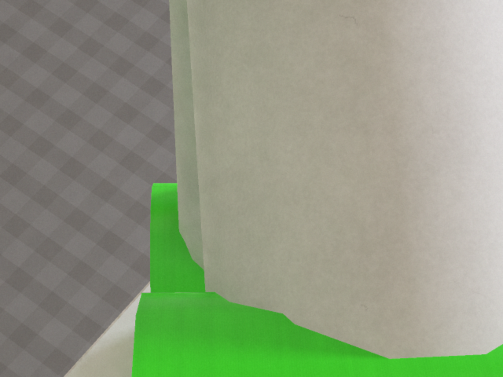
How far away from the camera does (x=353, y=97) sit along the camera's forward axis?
218 mm

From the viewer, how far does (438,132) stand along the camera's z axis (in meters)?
0.22

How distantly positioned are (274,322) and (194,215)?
420mm

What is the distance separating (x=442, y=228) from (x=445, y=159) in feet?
0.04

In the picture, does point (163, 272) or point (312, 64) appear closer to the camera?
point (312, 64)

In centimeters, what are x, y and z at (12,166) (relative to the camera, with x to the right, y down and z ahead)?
(-33.4, -3.1, 200.1)

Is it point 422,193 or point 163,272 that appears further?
point 163,272

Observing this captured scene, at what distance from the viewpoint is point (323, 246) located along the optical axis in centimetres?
21.4

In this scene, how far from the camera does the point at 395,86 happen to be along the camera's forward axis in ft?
0.72

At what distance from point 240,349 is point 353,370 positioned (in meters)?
0.02

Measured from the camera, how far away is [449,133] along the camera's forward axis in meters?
0.22

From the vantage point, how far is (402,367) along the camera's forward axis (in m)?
0.20

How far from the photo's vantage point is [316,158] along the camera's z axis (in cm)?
21.8

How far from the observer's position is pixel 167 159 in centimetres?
201.1

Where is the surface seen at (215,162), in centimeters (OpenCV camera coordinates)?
(-0.6, -0.4, 23.4)

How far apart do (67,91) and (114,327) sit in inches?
49.76

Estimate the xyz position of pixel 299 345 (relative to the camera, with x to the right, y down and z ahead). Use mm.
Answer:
(7, 23, 209)

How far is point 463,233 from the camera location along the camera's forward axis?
0.697ft

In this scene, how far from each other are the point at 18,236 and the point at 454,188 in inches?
69.44

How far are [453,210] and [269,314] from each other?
32 mm
